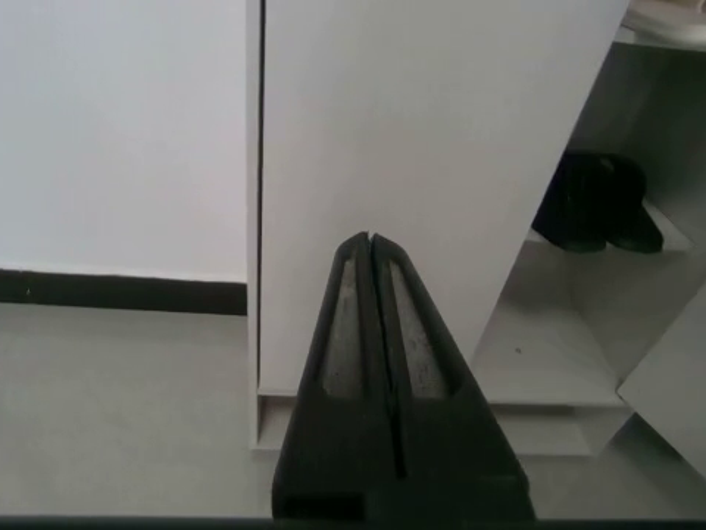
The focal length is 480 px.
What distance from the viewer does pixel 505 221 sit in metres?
0.387

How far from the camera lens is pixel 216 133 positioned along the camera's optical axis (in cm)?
58.4

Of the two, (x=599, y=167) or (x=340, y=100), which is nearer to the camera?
(x=340, y=100)

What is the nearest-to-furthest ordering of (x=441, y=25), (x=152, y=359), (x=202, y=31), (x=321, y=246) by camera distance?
(x=441, y=25)
(x=321, y=246)
(x=202, y=31)
(x=152, y=359)

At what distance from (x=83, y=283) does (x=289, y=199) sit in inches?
19.97

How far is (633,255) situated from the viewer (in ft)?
1.981

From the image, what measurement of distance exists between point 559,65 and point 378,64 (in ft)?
0.382

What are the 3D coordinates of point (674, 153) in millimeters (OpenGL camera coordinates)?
(359, 124, -554)

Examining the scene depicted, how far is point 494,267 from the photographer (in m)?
0.416

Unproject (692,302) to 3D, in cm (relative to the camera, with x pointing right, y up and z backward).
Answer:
(34.1, -3.8, -49.7)

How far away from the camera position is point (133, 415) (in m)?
0.609

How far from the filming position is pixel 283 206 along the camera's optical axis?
1.143 feet

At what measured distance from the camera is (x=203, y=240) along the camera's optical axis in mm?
679

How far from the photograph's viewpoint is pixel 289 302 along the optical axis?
411mm

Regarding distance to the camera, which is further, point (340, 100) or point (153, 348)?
point (153, 348)

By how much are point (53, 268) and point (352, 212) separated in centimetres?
54.8

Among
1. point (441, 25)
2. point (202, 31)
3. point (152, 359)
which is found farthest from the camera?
point (152, 359)

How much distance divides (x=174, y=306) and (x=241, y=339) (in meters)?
0.119

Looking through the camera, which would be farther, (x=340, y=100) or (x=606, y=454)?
(x=606, y=454)

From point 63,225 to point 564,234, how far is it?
0.626 meters

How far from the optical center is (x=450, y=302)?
437mm

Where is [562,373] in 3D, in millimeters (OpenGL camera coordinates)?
(261, -135, -611)

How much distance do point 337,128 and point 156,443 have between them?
1.560 ft
